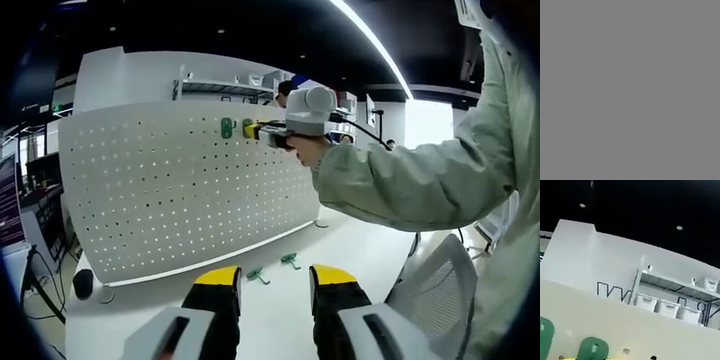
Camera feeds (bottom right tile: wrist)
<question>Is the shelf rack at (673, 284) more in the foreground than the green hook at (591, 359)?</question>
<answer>no</answer>
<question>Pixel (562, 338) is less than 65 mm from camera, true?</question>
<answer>no</answer>
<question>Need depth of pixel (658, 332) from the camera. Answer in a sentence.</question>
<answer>Along the camera's viewing axis, pixel (658, 332) is 13 cm out.</answer>
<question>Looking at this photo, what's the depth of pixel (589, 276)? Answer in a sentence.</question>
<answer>The distance from the camera to pixel (589, 276) is 265 cm.</answer>
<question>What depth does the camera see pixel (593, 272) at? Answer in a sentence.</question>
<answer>The range from the camera to pixel (593, 272) is 269 cm.</answer>
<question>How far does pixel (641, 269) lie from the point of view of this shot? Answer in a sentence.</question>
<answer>The estimated depth of pixel (641, 269) from the camera is 213 cm.</answer>
